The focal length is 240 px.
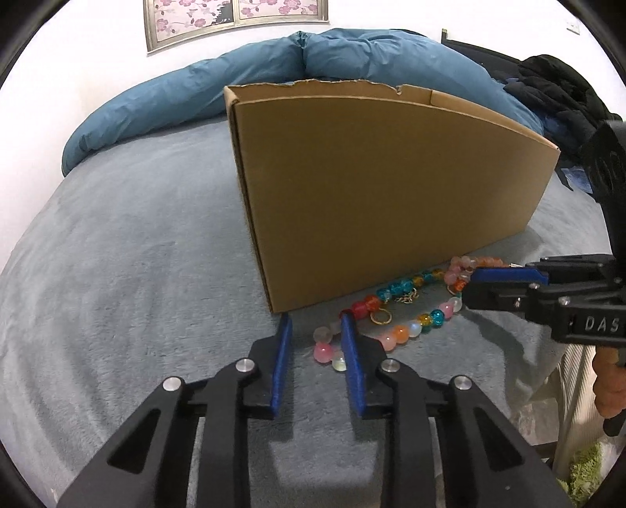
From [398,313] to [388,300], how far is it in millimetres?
10

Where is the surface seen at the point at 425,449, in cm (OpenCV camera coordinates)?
(2.8, 4.6, 4.2)

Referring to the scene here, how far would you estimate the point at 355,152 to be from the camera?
0.08 meters

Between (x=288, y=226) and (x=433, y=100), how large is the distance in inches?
13.46

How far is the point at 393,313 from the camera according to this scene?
0.13 metres

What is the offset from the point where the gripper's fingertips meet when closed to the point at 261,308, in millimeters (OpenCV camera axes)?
(-30, -9, 7)

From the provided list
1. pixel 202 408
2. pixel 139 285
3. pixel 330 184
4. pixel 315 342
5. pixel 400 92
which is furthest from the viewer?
pixel 400 92

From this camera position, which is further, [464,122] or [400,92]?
[400,92]

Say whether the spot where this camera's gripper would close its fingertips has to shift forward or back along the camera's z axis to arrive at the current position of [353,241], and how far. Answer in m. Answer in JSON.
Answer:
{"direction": "back", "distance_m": 0.019}

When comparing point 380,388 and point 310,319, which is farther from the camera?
point 310,319

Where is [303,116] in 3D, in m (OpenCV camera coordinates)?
(-0.003, -0.045, 0.064)

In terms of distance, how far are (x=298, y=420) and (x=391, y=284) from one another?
0.10 m

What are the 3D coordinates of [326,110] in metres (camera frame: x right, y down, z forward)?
(0.004, -0.048, 0.064)

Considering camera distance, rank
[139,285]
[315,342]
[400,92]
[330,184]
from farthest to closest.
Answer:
1. [400,92]
2. [139,285]
3. [315,342]
4. [330,184]

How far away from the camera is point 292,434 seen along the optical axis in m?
0.09

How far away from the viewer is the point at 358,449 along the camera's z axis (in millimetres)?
84

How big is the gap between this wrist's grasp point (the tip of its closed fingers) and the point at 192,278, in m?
0.09

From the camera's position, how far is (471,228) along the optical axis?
142 millimetres

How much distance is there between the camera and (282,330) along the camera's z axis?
10.5 cm

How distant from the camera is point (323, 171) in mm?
80

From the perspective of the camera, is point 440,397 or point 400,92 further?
point 400,92

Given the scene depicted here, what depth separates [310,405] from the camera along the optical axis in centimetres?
9.9

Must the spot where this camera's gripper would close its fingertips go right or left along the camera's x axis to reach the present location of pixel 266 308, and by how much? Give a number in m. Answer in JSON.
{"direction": "left", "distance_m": 0.027}

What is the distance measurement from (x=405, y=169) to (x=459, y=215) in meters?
0.06

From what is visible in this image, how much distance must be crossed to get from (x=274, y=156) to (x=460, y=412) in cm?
9.9

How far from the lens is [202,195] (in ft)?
0.77

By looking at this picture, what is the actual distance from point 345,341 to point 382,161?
0.08 meters
